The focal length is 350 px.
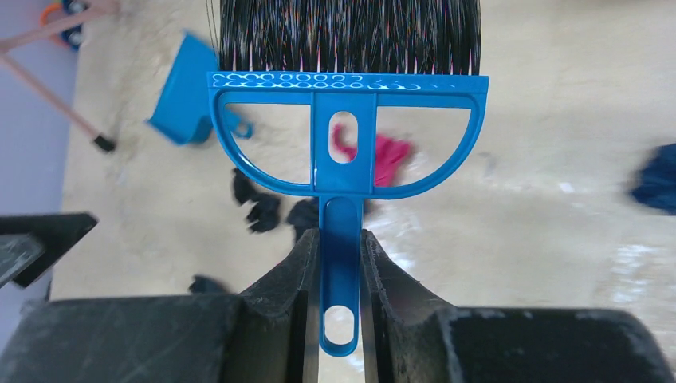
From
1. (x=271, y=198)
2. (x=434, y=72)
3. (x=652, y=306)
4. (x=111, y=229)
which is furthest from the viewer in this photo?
(x=111, y=229)

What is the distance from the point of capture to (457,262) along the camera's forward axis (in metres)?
0.277

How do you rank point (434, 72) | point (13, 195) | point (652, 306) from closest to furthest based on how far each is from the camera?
point (434, 72)
point (652, 306)
point (13, 195)

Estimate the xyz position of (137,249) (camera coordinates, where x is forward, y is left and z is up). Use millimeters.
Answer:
(464, 279, -72)

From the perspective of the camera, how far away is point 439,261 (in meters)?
0.284

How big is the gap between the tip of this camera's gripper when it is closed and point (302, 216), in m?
0.177

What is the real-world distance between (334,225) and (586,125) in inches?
8.19

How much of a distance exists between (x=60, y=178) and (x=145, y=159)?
26.6 cm

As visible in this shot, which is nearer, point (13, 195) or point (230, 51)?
point (230, 51)

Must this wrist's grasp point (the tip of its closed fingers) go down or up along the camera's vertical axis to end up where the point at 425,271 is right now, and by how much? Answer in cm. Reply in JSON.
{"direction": "down", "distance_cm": 3.7}

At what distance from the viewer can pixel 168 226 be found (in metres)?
0.436

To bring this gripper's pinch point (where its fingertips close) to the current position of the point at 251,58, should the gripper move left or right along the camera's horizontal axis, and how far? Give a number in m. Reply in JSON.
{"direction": "left", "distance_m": 0.032}

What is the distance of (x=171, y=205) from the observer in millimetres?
434

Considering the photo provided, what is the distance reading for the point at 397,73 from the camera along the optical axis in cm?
12.4

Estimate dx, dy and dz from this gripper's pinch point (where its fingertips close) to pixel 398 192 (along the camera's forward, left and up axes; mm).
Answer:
(-12, -23, 28)

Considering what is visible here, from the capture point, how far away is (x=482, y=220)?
10.60 inches

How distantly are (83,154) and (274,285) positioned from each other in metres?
0.596

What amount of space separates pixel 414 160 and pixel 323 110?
179mm

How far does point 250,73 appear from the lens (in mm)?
121

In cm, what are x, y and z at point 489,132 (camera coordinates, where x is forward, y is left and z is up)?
(26.9, -11.3, 5.0)

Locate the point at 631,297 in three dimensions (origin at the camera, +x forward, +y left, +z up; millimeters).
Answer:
(226, -190, -67)

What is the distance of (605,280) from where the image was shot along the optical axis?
23.3cm

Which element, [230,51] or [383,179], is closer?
[230,51]

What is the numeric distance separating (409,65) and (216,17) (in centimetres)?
37.0

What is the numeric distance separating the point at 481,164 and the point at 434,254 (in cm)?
8.2

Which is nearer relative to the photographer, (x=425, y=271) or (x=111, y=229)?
(x=425, y=271)

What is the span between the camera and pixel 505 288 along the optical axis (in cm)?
26.1
